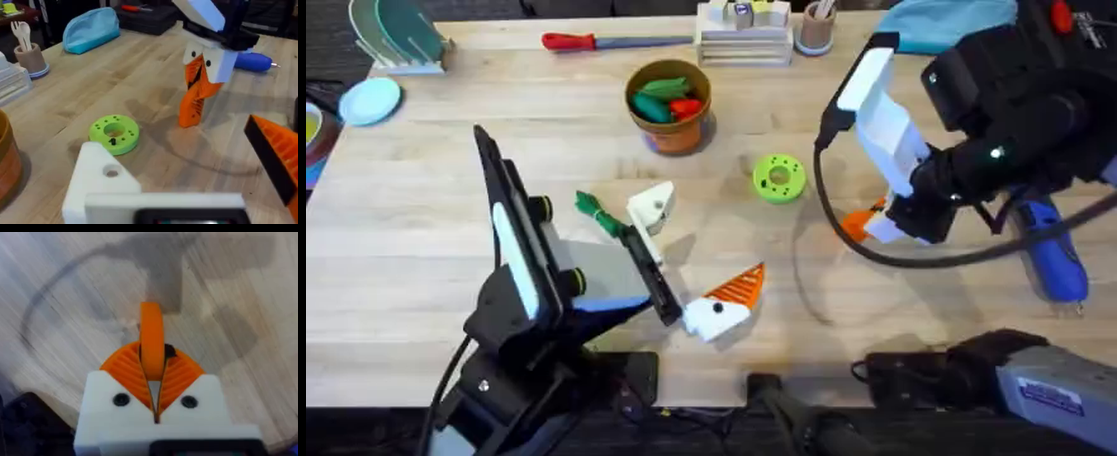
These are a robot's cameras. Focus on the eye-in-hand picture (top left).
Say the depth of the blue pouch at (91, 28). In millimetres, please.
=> About 699 millimetres from the camera.
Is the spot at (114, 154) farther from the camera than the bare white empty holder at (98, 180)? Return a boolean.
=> True
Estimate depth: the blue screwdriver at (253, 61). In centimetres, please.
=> Its depth is about 59.0 centimetres.
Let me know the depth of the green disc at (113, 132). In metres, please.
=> 0.414 metres.
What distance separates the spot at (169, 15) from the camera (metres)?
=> Close to 0.835 metres.
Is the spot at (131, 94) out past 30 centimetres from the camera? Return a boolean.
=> True
